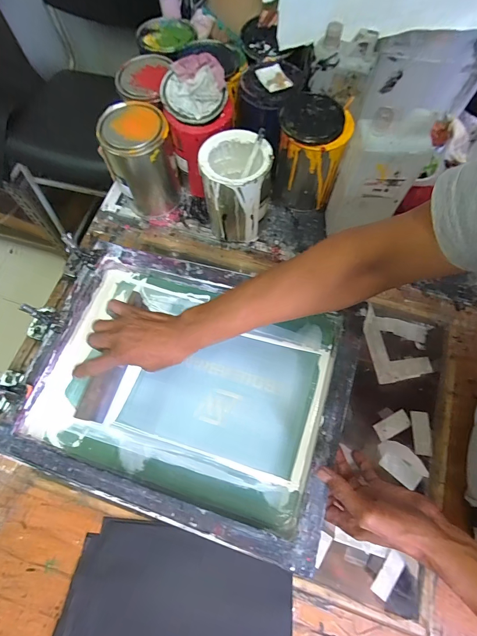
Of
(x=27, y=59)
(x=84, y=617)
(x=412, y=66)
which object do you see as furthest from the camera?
(x=27, y=59)

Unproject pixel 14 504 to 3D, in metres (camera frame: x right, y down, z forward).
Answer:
(-0.317, 0.264, 0.446)

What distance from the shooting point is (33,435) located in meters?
0.474

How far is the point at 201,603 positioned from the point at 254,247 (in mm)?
539

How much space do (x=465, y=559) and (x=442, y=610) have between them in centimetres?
17.8

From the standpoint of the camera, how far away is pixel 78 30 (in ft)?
2.822

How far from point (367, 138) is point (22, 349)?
1.988 ft

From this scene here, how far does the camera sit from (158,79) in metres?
0.543

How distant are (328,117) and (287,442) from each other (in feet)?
1.631

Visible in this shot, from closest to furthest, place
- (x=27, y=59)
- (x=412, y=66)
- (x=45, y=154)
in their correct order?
(x=412, y=66)
(x=45, y=154)
(x=27, y=59)

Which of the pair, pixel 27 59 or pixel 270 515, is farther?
pixel 27 59

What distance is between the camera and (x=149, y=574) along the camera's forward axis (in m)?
0.410

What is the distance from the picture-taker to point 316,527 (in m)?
0.370

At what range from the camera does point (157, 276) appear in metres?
0.556

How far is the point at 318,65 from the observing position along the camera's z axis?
50.3 centimetres

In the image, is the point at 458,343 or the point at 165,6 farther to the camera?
the point at 165,6

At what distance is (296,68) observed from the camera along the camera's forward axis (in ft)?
1.772

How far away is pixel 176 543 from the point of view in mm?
428

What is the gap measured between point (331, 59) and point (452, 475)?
631 millimetres

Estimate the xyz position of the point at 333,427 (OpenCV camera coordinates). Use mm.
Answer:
(122, 141, 410)

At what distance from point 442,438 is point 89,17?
1.187 metres

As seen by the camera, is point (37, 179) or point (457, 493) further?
point (37, 179)

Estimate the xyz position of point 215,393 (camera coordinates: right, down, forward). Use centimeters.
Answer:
(-3.4, 11.3, 47.6)
